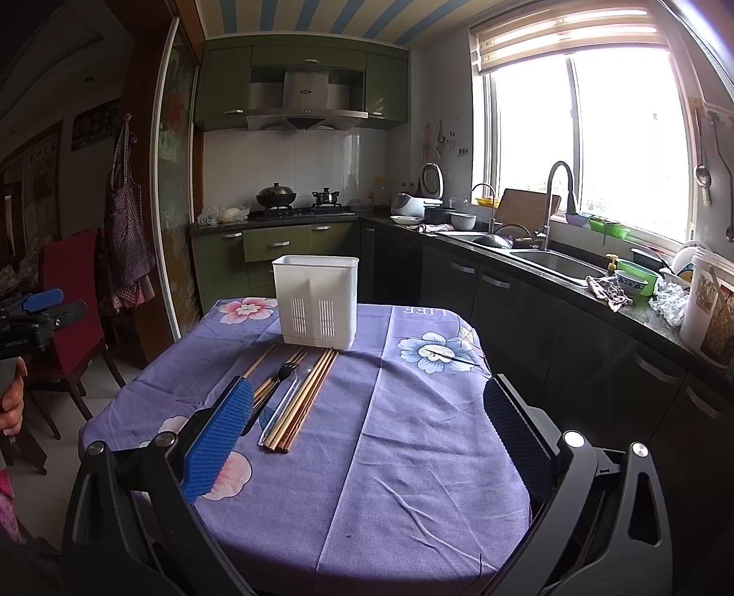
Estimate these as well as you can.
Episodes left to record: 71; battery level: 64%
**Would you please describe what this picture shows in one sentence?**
A gripper reaches over a table with a purple floral cloth, a white container and some chopsticks, in a kitchen with green cabinets and a bright window.

**What is the Euclidean distance between the holder at column 317, row 298 and the spot at column 447, row 134? Measure in centimeters. A rough figure will do. Just the number.**
194

**Range to the point at column 271, row 390? Measure in centimeters. A rough figure will do. Just the number.**
40

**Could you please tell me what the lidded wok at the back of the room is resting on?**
On the stove.

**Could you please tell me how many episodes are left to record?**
There are 71 episodes left to record.

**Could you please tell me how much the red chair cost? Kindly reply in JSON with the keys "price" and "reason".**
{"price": null, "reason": "The photo doesn't show what the chair cost."}

**The spot at column 187, row 176 from the point at column 271, row 390, distance? Measure in centimeters. A rough figure will do. Just the number.**
203

